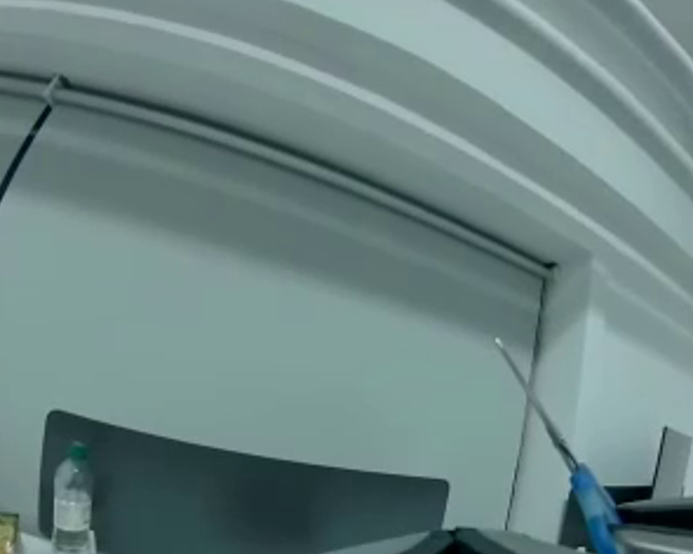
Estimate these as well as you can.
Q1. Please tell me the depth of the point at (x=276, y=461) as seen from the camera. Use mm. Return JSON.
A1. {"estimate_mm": 634}

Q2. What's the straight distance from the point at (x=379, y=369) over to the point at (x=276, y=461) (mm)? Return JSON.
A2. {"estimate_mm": 447}

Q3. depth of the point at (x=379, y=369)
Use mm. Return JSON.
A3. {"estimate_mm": 1006}

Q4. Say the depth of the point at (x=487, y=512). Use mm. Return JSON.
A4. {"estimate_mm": 932}

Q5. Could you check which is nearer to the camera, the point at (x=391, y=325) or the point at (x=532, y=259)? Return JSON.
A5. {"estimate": "point at (x=391, y=325)"}

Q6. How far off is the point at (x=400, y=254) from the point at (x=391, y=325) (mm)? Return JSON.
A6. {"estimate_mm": 227}

